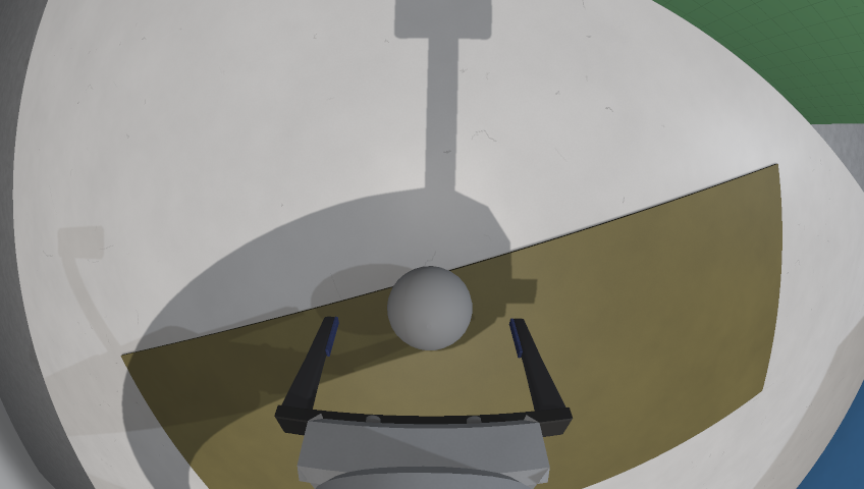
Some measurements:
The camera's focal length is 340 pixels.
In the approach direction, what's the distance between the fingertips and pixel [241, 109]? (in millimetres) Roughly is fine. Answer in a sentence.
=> Only counting the approach direction, pixel [241, 109] is forward of the fingertip plane by 56 millimeters.
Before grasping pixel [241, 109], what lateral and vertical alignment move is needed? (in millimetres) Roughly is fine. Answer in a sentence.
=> Centering the claw on pixel [241, 109] means moving it 102 millimeters to the left and 99 millimeters up.
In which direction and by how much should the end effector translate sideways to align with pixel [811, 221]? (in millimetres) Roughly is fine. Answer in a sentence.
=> In the left-right direction, pixel [811, 221] is displaced from the claw by 346 millimeters to the right.
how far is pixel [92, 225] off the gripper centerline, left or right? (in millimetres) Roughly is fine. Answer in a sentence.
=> The side-to-side move that centers the gripper on pixel [92, 225] is 265 millimeters to the left.
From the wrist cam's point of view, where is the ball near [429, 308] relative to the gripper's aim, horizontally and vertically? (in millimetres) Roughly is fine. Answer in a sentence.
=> Pointing the fingers straight at the ball near [429, 308] calls for a shift of 3 millimeters to the right and 22 millimeters up.
